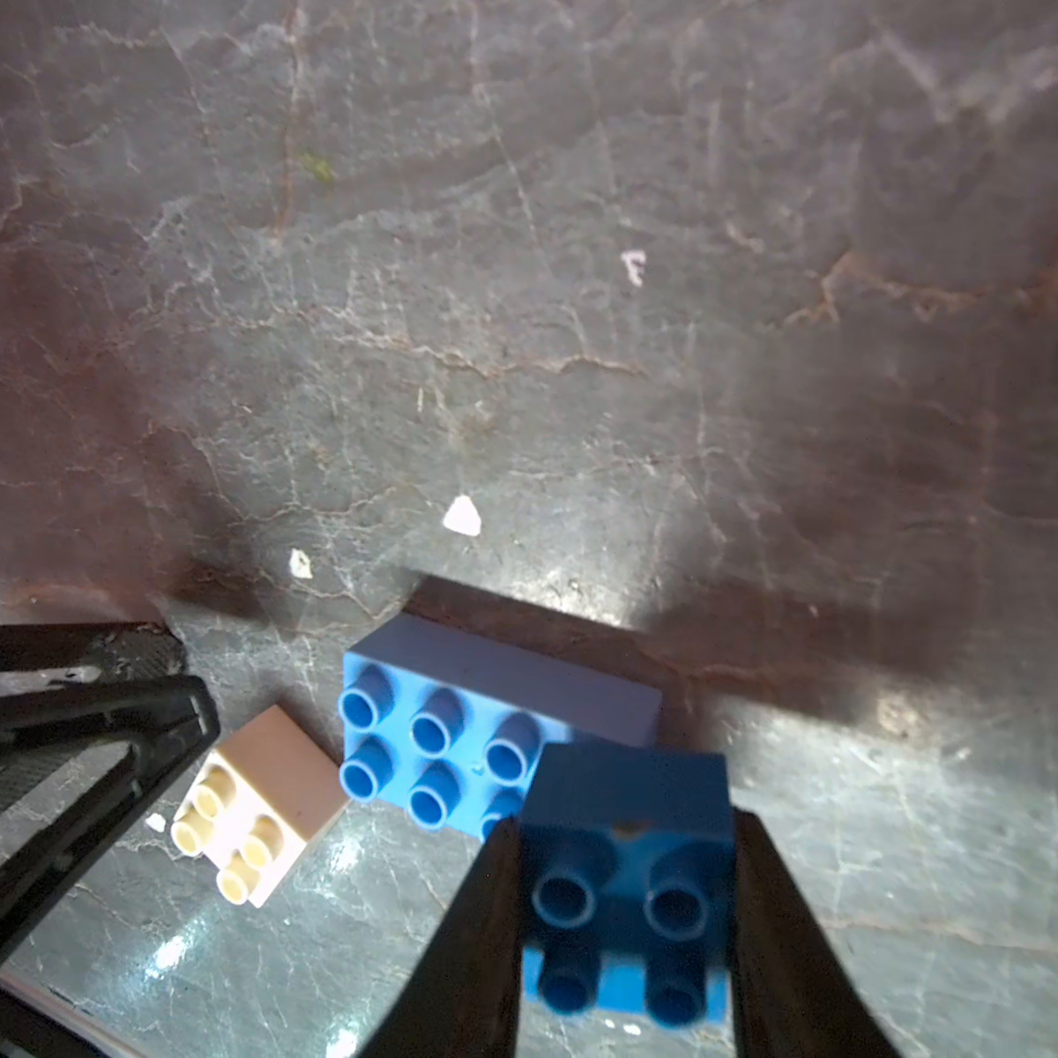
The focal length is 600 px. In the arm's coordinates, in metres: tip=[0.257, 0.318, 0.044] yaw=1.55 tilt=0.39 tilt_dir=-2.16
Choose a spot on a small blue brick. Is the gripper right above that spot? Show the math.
Small blue brick: pixel (627, 881)
Going straight down, the gripper lands at: (614, 858)
Error right in the image ~ 0.004 m
Error up in the image ~ 0.003 m
Image right, in the arm's axes = (cos(yaw), sin(yaw)) = (cos(1.55), sin(1.55)) = (0.021, 1.000)
Image up, in the arm's axes = (-sin(yaw), cos(yaw)) = (-1.000, 0.021)
Move = error right * image right + error up * image up = 0.004 * (0.021, 1.000) + 0.003 * (-1.000, 0.021) = (-0.003, 0.004) m
Target = tip + move = (0.257, 0.318) + (-0.003, 0.004) = (0.254, 0.322) m
Length of the move = sqrt((-0.003)**2 + 0.004**2) = 0.005 m
Lined up (within 0.02 m)? 0.005 < 0.02, so yes
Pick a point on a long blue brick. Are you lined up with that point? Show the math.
Long blue brick: pixel (471, 714)
Going straight down, the gripper lands at: (614, 858)
Error right in the image ~ -0.035 m
Error up in the image ~ 0.008 m
Image right, in the arm's axes = (cos(yaw), sin(yaw)) = (cos(1.55), sin(1.55)) = (0.021, 1.000)
Image up, in the arm's axes = (-sin(yaw), cos(yaw)) = (-1.000, 0.021)
Move = error right * image right + error up * image up = -0.035 * (0.021, 1.000) + 0.008 * (-1.000, 0.021) = (-0.009, -0.035) m
Target = tip + move = (0.257, 0.318) + (-0.009, -0.035) = (0.248, 0.283) m
Length of the move = sqrt((-0.009)**2 + (-0.035)**2) = 0.036 m
Lined up (within 0.02 m)? 0.036 >= 0.02, so no
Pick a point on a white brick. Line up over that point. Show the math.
White brick: pixel (252, 807)
Going straight down, the gripper lands at: (614, 858)
Error right in the image ~ -0.096 m
Error up in the image ~ -0.027 m (measured in the arm's xy plane; from this camera angle, the point appears above the landing spot)
Image right, in the arm's axes = (cos(yaw), sin(yaw)) = (cos(1.55), sin(1.55)) = (0.021, 1.000)
Image up, in the arm's axes = (-sin(yaw), cos(yaw)) = (-1.000, 0.021)
Move = error right * image right + error up * image up = -0.096 * (0.021, 1.000) + (-0.027) * (-1.000, 0.021) = (0.025, -0.097) m
Target = tip + move = (0.257, 0.318) + (0.025, -0.097) = (0.282, 0.221) m
Length of the move = sqrt(0.025**2 + (-0.097)**2) = 0.100 m
Lined up already (within 0.02 m)? 0.100 >= 0.02, so no
